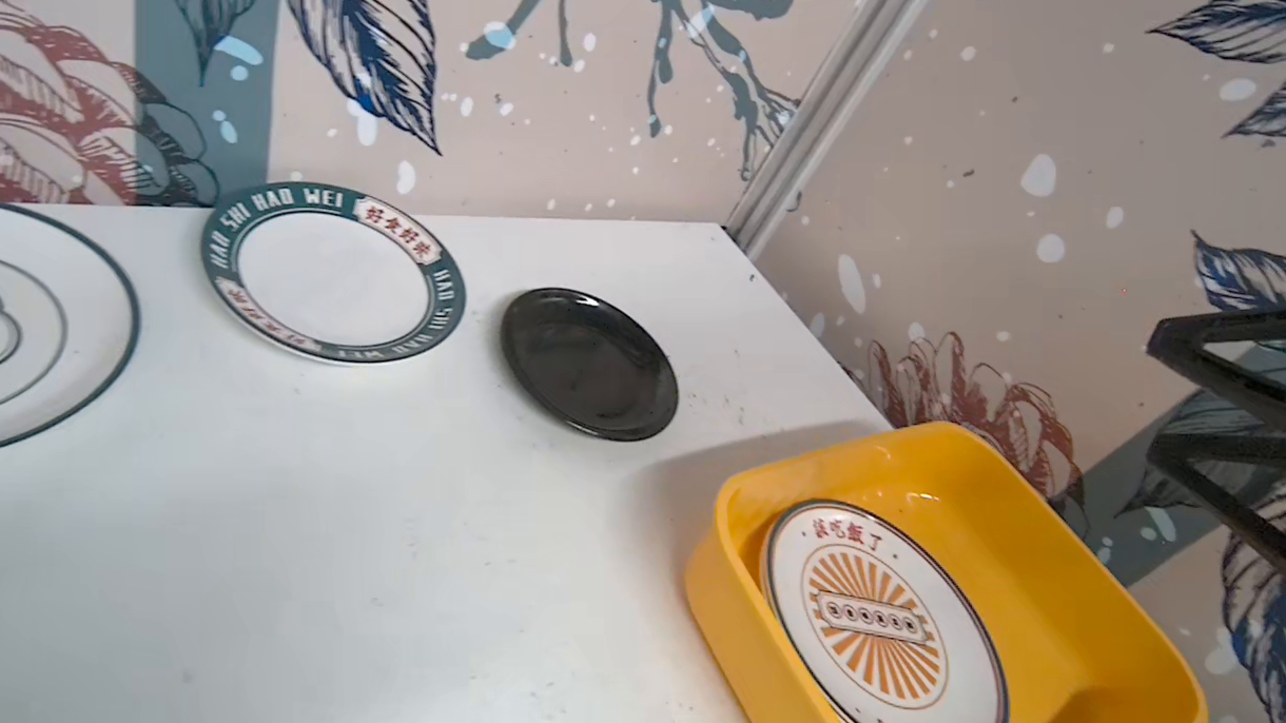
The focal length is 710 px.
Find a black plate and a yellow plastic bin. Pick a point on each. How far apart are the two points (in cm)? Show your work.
Black plate: at (587, 360), depth: about 57.3 cm
Yellow plastic bin: at (1108, 712), depth: about 51.6 cm
Gap in the image plane: about 44.7 cm
Depth gap = 57.3 - 51.6 = 5.7 cm
Total distance = sqrt(gap in the image plane^2 + depth gap^2) = sqrt(44.7^2 + 5.7^2) = 45.1 cm
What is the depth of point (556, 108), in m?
0.643
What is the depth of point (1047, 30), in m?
0.622
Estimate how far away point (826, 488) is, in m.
0.545
